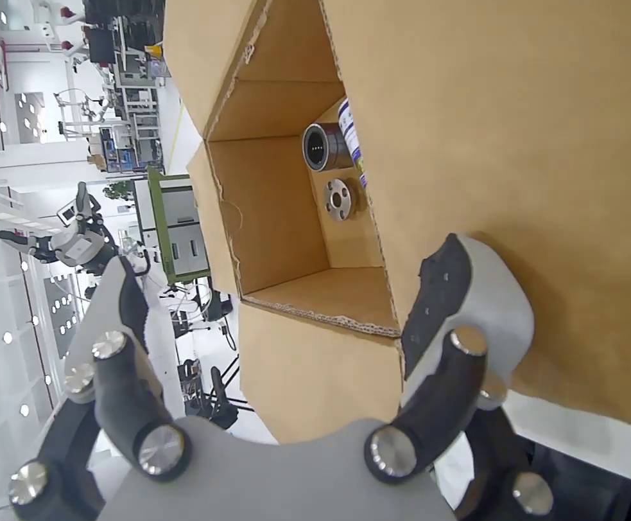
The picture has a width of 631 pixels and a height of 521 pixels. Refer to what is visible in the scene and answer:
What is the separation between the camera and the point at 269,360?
31.8 cm

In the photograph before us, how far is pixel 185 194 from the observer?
6.549 ft

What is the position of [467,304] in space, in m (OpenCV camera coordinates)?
(0.039, 0.012, 0.083)

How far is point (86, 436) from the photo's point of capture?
6.9 centimetres

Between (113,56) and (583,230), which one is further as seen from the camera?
(113,56)

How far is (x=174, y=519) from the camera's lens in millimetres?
49

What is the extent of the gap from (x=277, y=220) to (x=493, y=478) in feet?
1.336

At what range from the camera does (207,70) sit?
0.956 feet

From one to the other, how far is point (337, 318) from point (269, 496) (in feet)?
0.566

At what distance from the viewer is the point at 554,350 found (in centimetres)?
10.8

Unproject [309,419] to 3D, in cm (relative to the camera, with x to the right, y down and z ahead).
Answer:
(-0.7, 12.5, 24.2)

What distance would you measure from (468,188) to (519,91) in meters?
0.036

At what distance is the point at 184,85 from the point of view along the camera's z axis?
36.4 cm

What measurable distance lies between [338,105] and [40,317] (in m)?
7.325

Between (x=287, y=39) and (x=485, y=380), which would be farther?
(x=287, y=39)

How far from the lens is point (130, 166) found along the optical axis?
5.197 m

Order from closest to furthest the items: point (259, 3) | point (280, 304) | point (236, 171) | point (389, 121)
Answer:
1. point (389, 121)
2. point (259, 3)
3. point (280, 304)
4. point (236, 171)

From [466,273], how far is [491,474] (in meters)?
0.049

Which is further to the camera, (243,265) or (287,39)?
(243,265)

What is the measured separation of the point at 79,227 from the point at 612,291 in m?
0.582

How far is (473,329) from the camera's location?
3.14 inches

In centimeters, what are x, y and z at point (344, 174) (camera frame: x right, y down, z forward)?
(3.4, -11.3, 40.3)

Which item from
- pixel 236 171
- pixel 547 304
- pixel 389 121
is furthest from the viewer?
pixel 236 171
